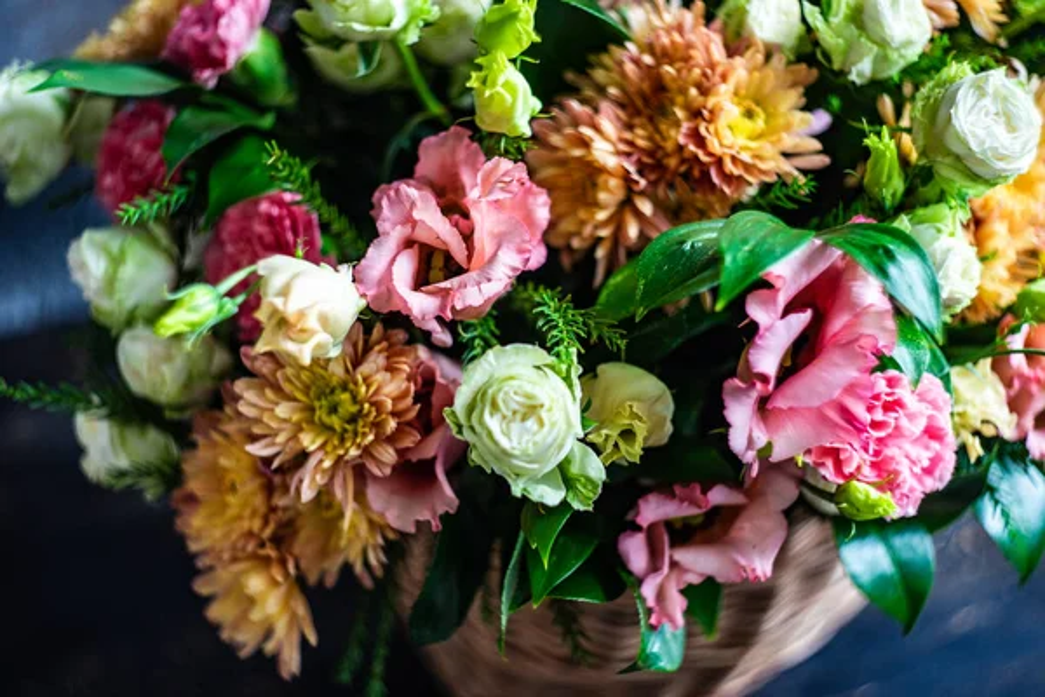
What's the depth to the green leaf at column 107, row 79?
595 millimetres
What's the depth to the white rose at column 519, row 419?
487 millimetres
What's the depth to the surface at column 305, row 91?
655 millimetres
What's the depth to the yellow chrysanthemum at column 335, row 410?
539 millimetres
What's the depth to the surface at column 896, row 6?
548 millimetres
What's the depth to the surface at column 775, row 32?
566 millimetres
